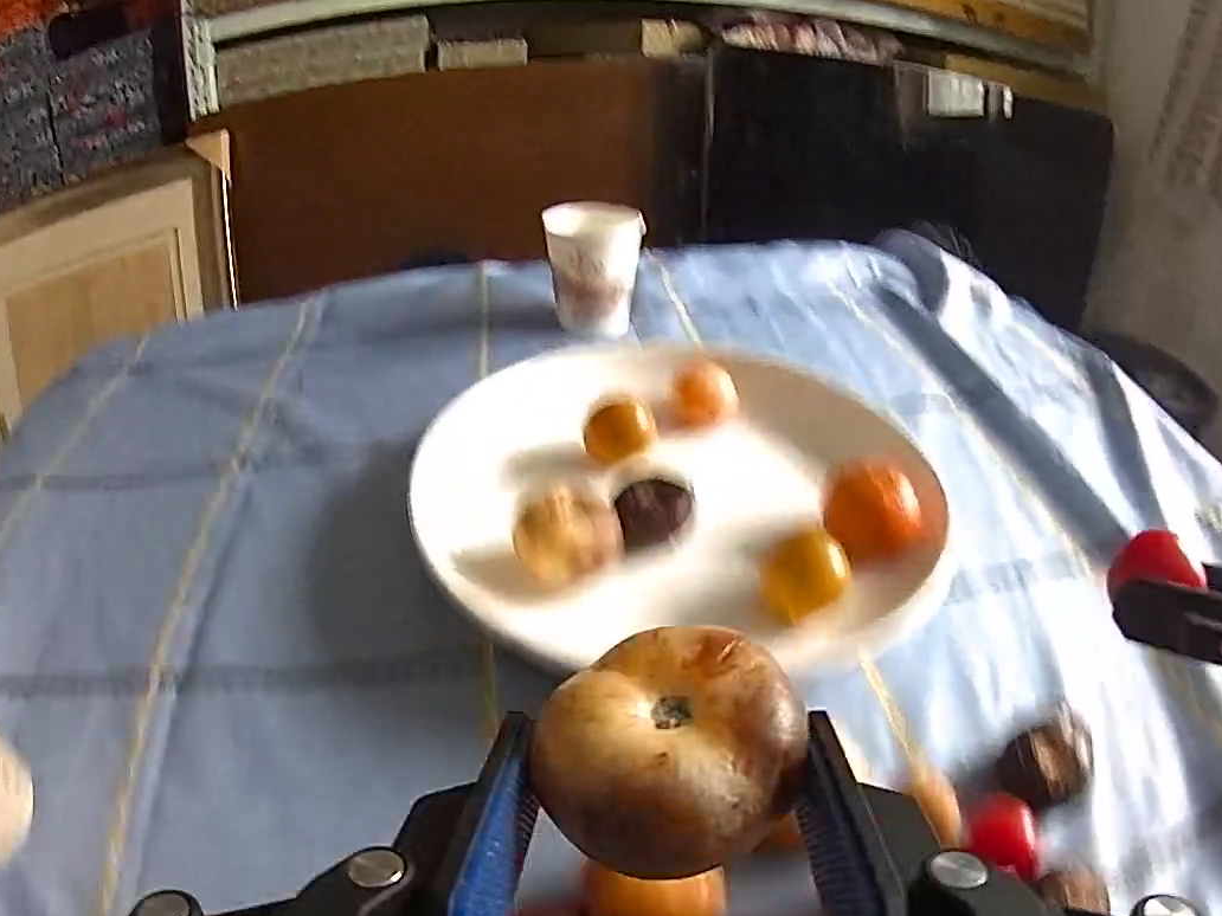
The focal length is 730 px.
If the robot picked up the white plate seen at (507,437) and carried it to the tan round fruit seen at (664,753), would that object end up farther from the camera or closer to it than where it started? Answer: closer
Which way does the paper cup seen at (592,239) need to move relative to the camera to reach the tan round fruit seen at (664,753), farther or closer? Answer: closer
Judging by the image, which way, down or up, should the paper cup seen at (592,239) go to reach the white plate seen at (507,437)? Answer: down
